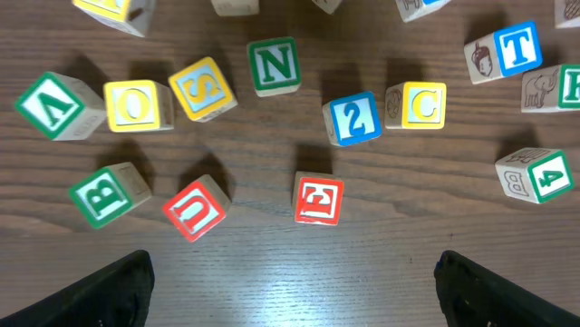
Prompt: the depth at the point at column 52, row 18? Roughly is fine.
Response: 20 centimetres

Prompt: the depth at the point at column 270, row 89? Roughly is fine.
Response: 18 centimetres

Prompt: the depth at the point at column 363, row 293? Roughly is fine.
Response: 24 centimetres

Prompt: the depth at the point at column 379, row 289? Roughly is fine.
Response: 24 centimetres

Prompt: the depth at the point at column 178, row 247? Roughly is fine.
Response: 22 centimetres

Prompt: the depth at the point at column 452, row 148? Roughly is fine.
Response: 23 centimetres

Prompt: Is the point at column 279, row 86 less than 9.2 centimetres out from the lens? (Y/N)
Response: N

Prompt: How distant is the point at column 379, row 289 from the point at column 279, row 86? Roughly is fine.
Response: 18 centimetres

